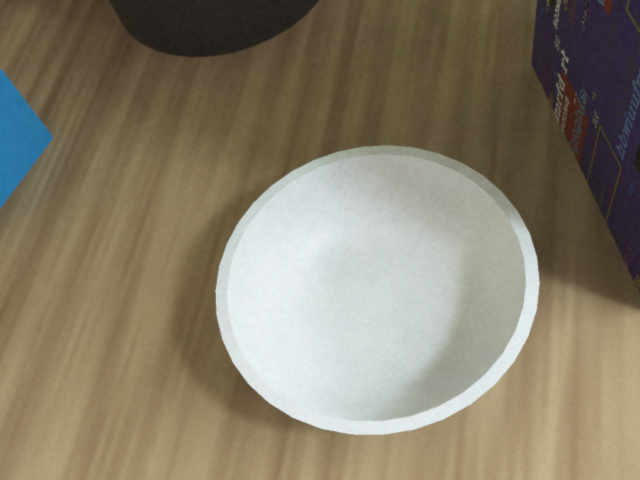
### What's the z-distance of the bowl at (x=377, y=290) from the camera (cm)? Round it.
20

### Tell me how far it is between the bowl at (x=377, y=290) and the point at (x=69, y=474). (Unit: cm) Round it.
9

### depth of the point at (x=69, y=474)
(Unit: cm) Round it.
20

